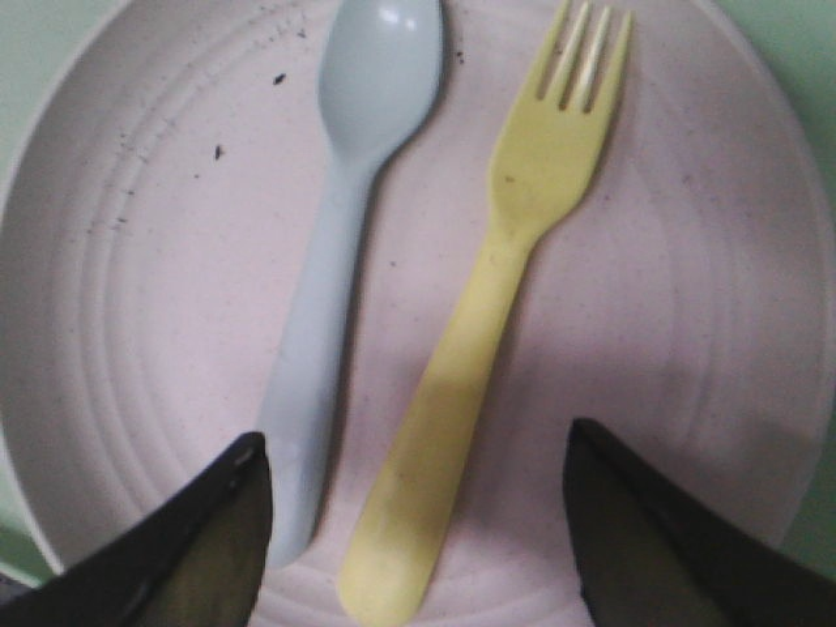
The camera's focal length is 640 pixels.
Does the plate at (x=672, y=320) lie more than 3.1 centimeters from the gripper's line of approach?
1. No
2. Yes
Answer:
2.
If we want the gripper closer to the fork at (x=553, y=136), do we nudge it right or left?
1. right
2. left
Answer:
1.
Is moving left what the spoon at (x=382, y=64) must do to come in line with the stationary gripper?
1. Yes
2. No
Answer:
2.
